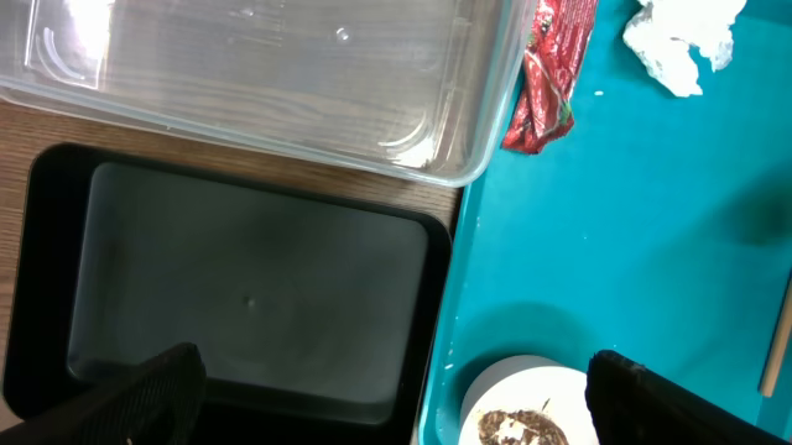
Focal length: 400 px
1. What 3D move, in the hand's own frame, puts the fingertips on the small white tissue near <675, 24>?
The fingertips will meet the small white tissue near <675, 24> after a gripper-frame move of 18.9 cm right, 7.5 cm up and 23.2 cm forward.
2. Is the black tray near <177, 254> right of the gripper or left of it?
Relative to the gripper, the black tray near <177, 254> is on the left.
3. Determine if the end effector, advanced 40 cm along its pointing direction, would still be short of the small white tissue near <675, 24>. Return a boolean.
False
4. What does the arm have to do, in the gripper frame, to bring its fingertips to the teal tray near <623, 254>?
In the end effector's frame, the offset from the fingertips to the teal tray near <623, 254> is 17.9 cm right, 8.8 cm down and 20.2 cm forward.
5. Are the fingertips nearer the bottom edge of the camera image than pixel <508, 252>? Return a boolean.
True.
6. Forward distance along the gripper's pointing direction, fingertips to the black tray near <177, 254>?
The axial distance from the jaws to the black tray near <177, 254> is 18.7 cm.
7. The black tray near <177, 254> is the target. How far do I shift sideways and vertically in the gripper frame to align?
The alignment correction needed for the black tray near <177, 254> in the tool frame is 16.3 cm left and 8.0 cm down.
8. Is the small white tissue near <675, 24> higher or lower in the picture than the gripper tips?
In the picture, the small white tissue near <675, 24> appears higher than the gripper tips.
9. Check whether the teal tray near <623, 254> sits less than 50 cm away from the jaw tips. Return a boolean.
True
